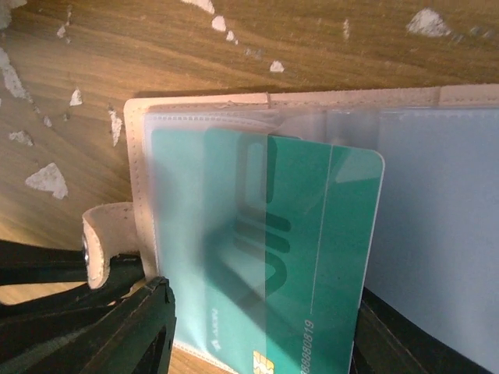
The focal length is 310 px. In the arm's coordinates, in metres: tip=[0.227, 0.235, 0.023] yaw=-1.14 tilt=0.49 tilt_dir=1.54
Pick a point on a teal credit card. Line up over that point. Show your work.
Teal credit card: at (263, 218)
Where the gripper would land: (252, 293)
Offset right in the picture: about 0.005 m
Offset up in the picture: about 0.026 m
Picture right, in the arm's axes = (cos(yaw), sin(yaw)) = (cos(-1.14), sin(-1.14)) = (0.418, -0.909)
Picture up, in the arm's axes = (-sin(yaw), cos(yaw)) = (0.909, 0.418)
Move = offset right * picture right + offset up * picture up = 0.005 * (0.418, -0.909) + 0.026 * (0.909, 0.418) = (0.026, 0.006) m
New position = tip + move = (0.227, 0.235) + (0.026, 0.006) = (0.253, 0.241) m
Distance to move = sqrt(0.026^2 + 0.006^2) = 0.027 m
Lined up before the move (within 0.02 m)? 0.027 >= 0.02, so no
